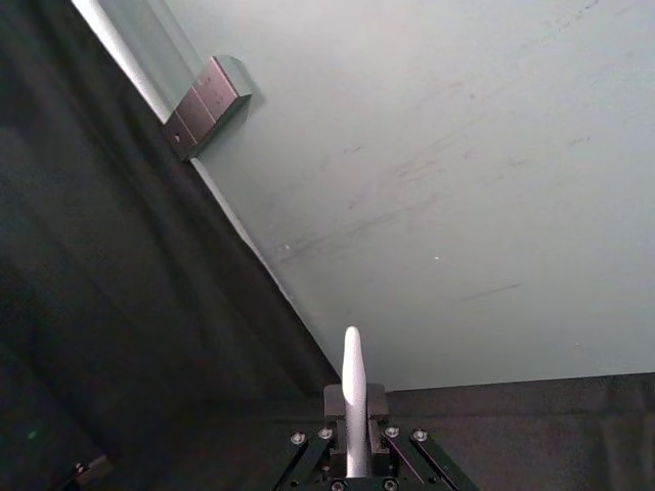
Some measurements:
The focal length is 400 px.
In this photo, does the spot at pixel (608,93) lie less than 29 centimetres from the point the shot was taken from?

No.

Compare the depth of the spot at pixel (272,209) and the spot at pixel (387,215); which is closer to the camera? Reply in plain English.

The closer one is the spot at pixel (387,215).

Estimate the camera's range to the spot at pixel (200,147). In cm, please. Reply in plain English.

Looks like 88.8 centimetres.

When you look at this picture and think about how far things are from the camera, which would you say is nearer, the spot at pixel (217,427) or the spot at pixel (254,130)? Reply in plain English.

the spot at pixel (217,427)

What's the depth of the spot at pixel (423,333) in this frame, in cm? Reply in plain English.

It's roughly 80.4 centimetres from the lens.

How far off is the spot at pixel (272,209) from the spot at pixel (387,215), in cm? Reply in plain English.

I'd say 27.4 centimetres.

